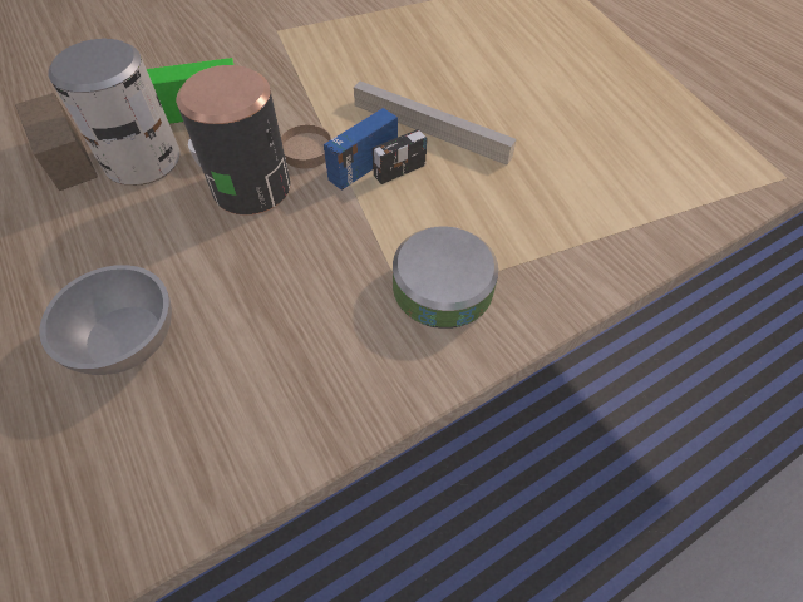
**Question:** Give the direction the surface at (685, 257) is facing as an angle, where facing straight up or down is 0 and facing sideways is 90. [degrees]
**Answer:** 0

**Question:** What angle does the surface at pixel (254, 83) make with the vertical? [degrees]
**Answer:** 89

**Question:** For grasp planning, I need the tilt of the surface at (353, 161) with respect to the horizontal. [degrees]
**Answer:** 90

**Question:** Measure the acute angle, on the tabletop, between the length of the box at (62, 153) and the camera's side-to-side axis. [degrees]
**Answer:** 58

